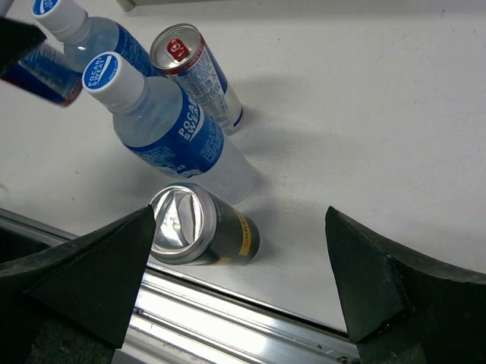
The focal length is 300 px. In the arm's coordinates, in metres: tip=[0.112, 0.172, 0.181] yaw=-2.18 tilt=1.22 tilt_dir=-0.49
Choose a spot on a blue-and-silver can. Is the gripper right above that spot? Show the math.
Blue-and-silver can: at (44, 73)
Going straight down, the gripper lands at: (296, 250)
Error right in the picture ≈ -0.190 m
Error up in the picture ≈ 0.142 m
Picture right, in the arm's axes = (cos(yaw), sin(yaw)) = (cos(-2.18), sin(-2.18)) = (-0.572, -0.820)
Picture up, in the arm's axes = (-sin(yaw), cos(yaw)) = (0.820, -0.572)
Move = error right × picture right + error up × picture up = -0.190 × (-0.572, -0.820) + 0.142 × (0.820, -0.572) = (0.225, 0.075) m
Target = tip + move = (0.112, 0.172) + (0.225, 0.075) = (0.337, 0.247) m
Distance to move = √(0.225² + 0.075²) = 0.237 m
Lined up (within 0.02 m)? 0.237 ≥ 0.02, so no
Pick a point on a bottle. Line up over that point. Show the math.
Bottle: at (161, 124)
Going straight down, the gripper lands at: (296, 250)
Error right in the picture ≈ -0.061 m
Error up in the picture ≈ 0.070 m
Picture right, in the arm's axes = (cos(yaw), sin(yaw)) = (cos(-2.18), sin(-2.18)) = (-0.572, -0.820)
Picture up, in the arm's axes = (-sin(yaw), cos(yaw)) = (0.820, -0.572)
Move = error right × picture right + error up × picture up = -0.061 × (-0.572, -0.820) + 0.070 × (0.820, -0.572) = (0.092, 0.010) m
Target = tip + move = (0.112, 0.172) + (0.092, 0.010) = (0.204, 0.182) m
Distance to move = √(0.092² + 0.010²) = 0.093 m
Lined up to begin with (within 0.02 m)? 0.093 ≥ 0.02, so no
